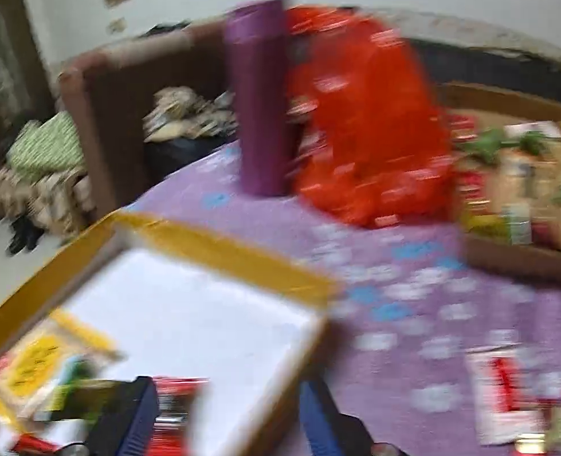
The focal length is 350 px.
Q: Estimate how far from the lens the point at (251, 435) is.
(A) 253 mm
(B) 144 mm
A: B
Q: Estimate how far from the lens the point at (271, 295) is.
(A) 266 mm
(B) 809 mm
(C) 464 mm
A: A
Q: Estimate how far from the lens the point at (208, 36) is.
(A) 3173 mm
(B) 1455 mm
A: B
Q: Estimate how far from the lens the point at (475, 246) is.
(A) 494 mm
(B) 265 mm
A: B
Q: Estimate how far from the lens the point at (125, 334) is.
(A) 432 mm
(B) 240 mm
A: B
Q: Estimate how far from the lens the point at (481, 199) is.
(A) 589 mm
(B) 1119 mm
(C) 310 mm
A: C
